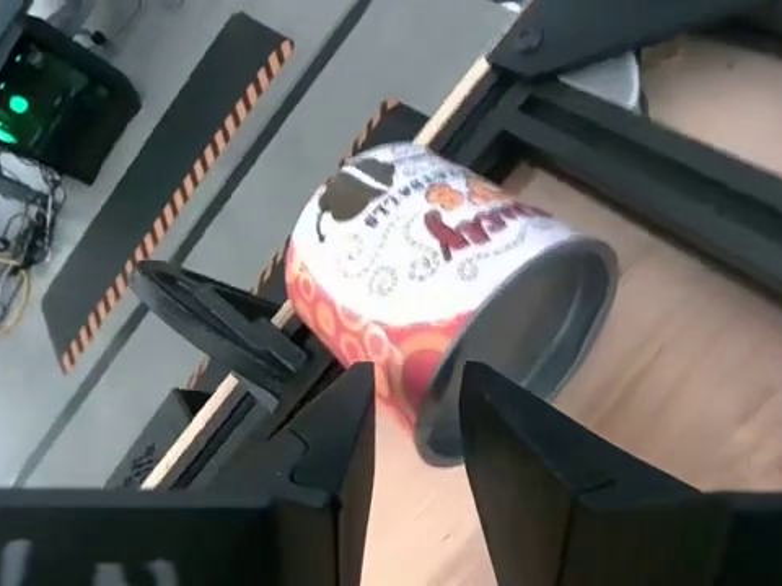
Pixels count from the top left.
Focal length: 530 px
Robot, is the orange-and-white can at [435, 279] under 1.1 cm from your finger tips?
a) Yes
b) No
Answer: b)
